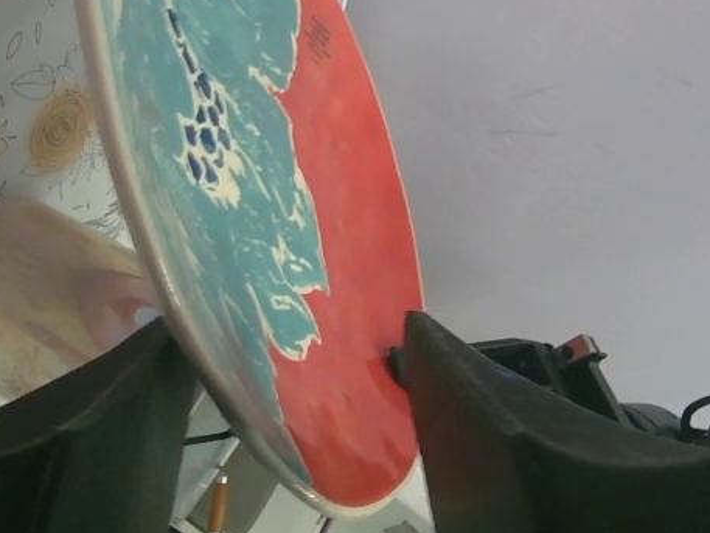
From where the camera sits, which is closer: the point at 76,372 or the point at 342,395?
the point at 76,372

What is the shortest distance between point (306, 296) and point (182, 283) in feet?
0.33

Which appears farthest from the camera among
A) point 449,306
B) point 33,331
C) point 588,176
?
point 449,306

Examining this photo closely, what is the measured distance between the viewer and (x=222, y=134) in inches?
6.95

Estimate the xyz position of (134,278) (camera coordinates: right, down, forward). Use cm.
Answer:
(-9.3, 0.5, 25.1)

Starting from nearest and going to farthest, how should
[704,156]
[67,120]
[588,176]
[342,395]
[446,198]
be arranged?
1. [342,395]
2. [67,120]
3. [704,156]
4. [588,176]
5. [446,198]

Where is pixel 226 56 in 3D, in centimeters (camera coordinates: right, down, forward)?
(-4.1, -6.7, 19.0)

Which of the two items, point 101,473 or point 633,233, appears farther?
point 633,233

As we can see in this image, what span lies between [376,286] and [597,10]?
1.390 ft

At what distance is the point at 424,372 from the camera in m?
0.12

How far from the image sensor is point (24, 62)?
9.74 inches

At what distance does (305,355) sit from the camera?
0.19 m

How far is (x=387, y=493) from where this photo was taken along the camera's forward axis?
7.07 inches

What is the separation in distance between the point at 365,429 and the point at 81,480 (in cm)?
13.2

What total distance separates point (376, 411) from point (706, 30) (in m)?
0.49

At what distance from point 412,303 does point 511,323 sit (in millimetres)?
525

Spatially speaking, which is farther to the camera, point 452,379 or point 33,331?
point 33,331

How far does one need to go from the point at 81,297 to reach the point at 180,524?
0.86 m

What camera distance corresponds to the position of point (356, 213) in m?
0.25

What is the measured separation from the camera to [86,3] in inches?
3.84

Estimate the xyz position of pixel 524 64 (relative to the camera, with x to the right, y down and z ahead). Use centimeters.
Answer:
(16.1, -19.3, 58.9)

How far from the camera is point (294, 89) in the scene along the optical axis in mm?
228

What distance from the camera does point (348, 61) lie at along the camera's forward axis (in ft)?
0.84
